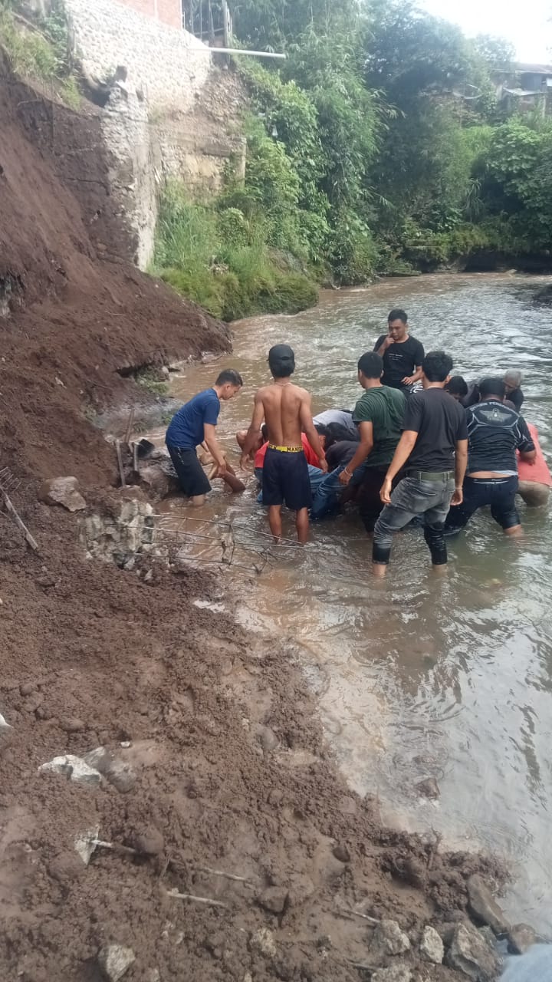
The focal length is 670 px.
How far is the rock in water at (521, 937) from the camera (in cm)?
270.1
